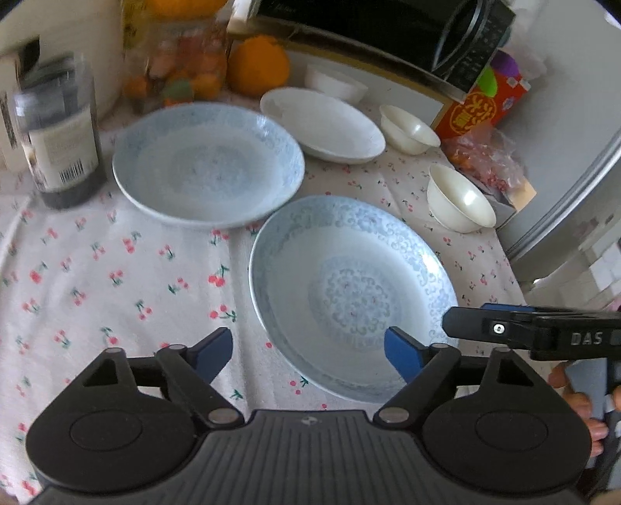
Operator: Along the viewing direction, how far away is the spot at pixel (536,128)? No need to be exact.
Robot: approximately 601 mm
Operator: Tell me how much more distant the spot at pixel (514,302) is than the spot at pixel (504,325). No need to be exact.
Robot: approximately 186 mm
Operator: Tell me how far into the scene the spot at pixel (479,316) sits, measured from the camera. No need to be exact.
Robot: approximately 134 mm
Operator: If I'm looking through this camera, how far away is the spot at pixel (216,159)? No need to be exact.
Robot: approximately 258 mm
Operator: What distance is there between the spot at pixel (536,128) and the spot at pixel (216,159)? No need to be exact.
Robot: approximately 919 mm
Operator: Is the spot at pixel (477,305) out past 580 mm from the camera? True or false?
Robot: false
